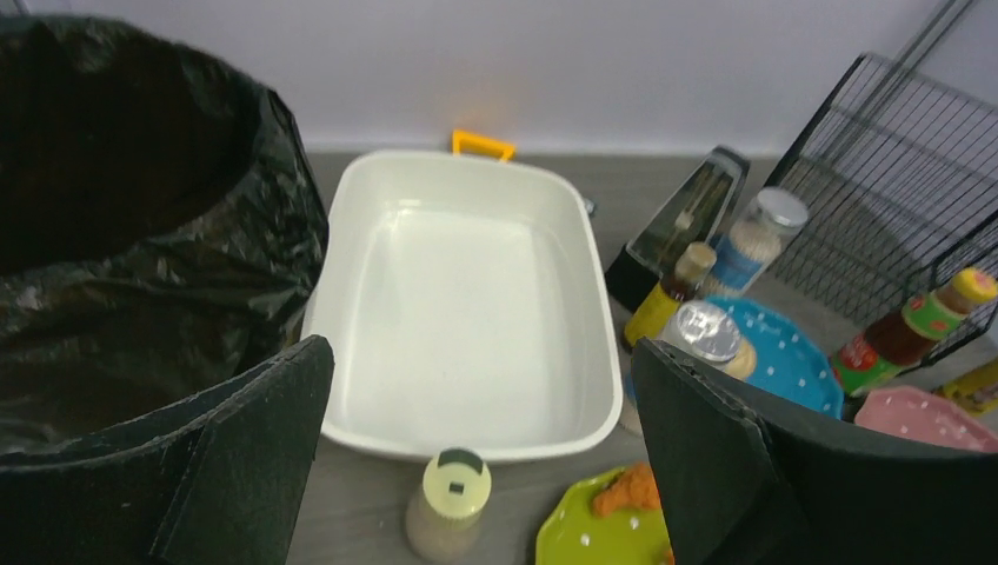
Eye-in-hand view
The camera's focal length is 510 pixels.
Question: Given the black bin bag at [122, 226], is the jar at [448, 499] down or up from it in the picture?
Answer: down

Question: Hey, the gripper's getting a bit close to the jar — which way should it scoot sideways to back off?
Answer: right

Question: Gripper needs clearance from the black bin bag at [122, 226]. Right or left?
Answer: right

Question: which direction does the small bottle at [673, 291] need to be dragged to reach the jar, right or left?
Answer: left

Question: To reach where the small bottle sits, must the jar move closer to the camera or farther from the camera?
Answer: farther

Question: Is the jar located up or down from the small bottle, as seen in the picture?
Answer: down

